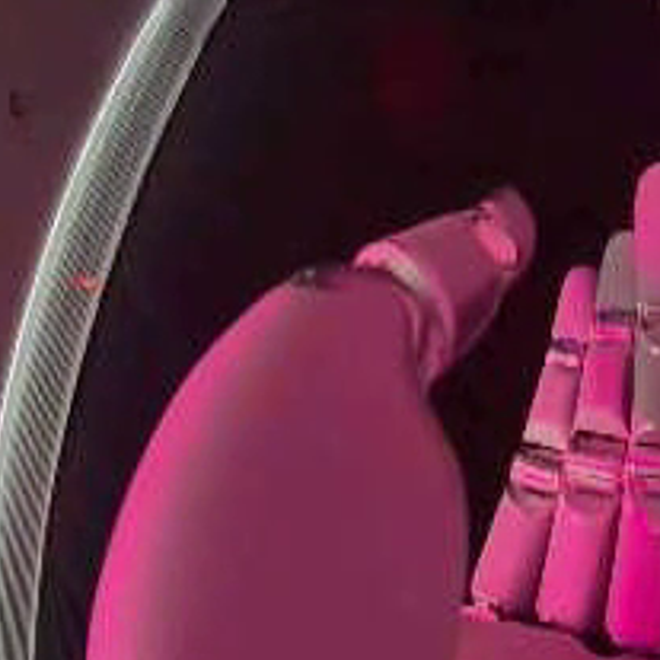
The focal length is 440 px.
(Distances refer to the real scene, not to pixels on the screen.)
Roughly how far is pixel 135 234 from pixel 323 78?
0.736 meters

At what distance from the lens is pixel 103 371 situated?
1287mm

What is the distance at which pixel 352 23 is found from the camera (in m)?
1.103

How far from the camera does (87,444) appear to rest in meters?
1.250

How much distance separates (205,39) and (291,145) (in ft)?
2.840

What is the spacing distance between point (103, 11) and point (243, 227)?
1.041m

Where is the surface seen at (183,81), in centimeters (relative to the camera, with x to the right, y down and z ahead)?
(-58.7, -74.5, 156.4)

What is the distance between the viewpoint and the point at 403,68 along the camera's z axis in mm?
943

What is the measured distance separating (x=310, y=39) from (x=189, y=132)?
477 mm

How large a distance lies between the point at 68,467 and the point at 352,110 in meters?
1.206

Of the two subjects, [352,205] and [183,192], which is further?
[183,192]

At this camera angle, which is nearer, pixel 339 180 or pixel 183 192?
pixel 339 180

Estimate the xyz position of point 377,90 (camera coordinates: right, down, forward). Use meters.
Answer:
(0.094, -0.447, 0.967)

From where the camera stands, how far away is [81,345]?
4.407 feet

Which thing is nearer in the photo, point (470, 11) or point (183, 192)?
point (470, 11)

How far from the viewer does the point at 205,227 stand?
1172 mm

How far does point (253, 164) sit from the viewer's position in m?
1.139

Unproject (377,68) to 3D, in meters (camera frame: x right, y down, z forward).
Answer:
(0.094, -0.506, 0.989)

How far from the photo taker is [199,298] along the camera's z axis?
1.105m

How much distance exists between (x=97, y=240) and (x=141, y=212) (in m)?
0.169

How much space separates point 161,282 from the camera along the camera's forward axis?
1.224 m
